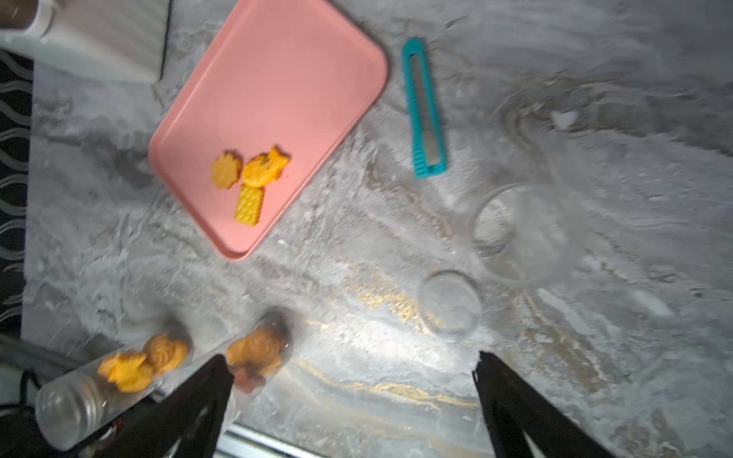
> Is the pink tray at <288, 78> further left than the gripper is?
Yes
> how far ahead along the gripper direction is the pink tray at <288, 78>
303 mm
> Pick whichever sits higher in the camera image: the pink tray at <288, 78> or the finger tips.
The pink tray at <288, 78>
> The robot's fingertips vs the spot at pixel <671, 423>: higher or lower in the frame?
Higher
